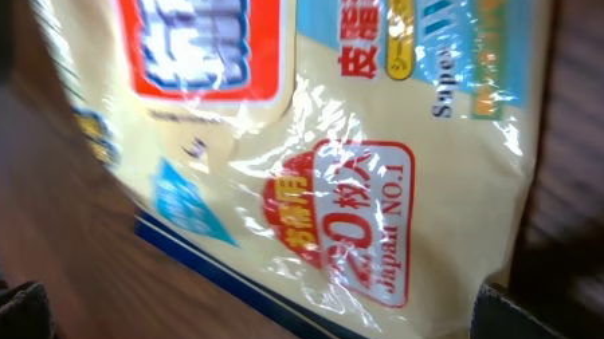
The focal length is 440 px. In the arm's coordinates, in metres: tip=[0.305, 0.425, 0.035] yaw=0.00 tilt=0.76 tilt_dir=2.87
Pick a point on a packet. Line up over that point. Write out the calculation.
Packet: at (299, 46)
Spot straight below the gripper: (311, 272)
Offset right in the picture ≈ -0.002 m
Offset up in the picture ≈ 0.056 m
Picture right, in the arm's axes = (cos(yaw), sin(yaw)) = (cos(0.00), sin(0.00)) = (1.000, 0.000)
Picture up, in the arm's axes = (-sin(yaw), cos(yaw)) = (0.000, 1.000)
Move = offset right × picture right + offset up × picture up = -0.002 × (1.000, 0.000) + 0.056 × (0.000, 1.000) = (-0.002, 0.056) m
Target = tip + move = (0.305, 0.425) + (-0.002, 0.056) = (0.303, 0.481) m
Length of the move = √((-0.002)² + 0.056²) = 0.056 m
Lined up to begin with (within 0.02 m)? 0.056 ≥ 0.02, so no
